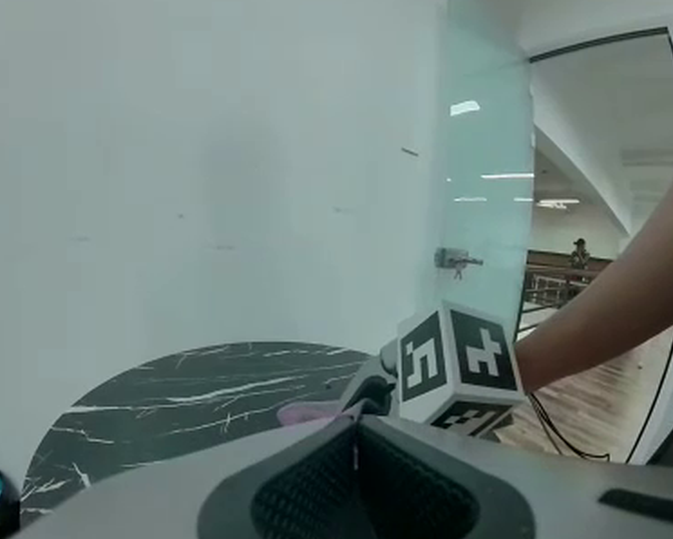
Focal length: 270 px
Q: Compared with the surface at 199,203, is the surface at 400,199 farther from the camera?
A: Yes
Q: Camera-to-surface at 397,444 range? No need to be exact.
A: Around 8 centimetres
Q: From the camera, how far is the surface at 277,359? No need to be exact.
A: Around 70 centimetres
Q: From the surface at 277,359, how far is the surface at 397,444? No need to be exact.
A: Around 67 centimetres
Q: what depth is the surface at 469,140 at
No need to be exact.
A: Around 114 centimetres
Q: How distant is the surface at 400,199 from the surface at 216,471? No need to be exact.
A: Around 104 centimetres
